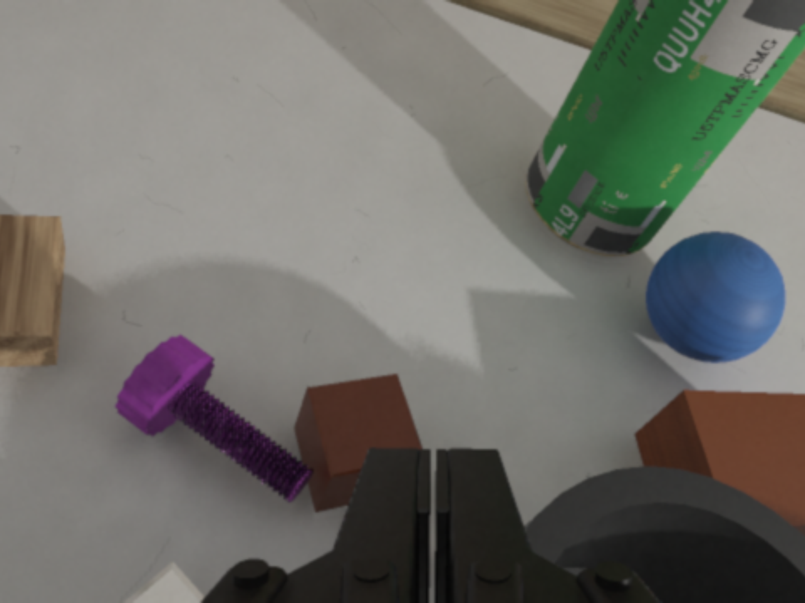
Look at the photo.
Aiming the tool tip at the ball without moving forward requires 84 millimetres to the right and 21 millimetres up.
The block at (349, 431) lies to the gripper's left.
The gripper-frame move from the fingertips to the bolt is 60 millimetres to the left, 7 millimetres up and 43 millimetres forward.
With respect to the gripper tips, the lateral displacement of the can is 65 millimetres to the right.
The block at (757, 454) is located 109 millimetres from the end effector's fingertips.
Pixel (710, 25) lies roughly 143 millimetres from the fingertips.
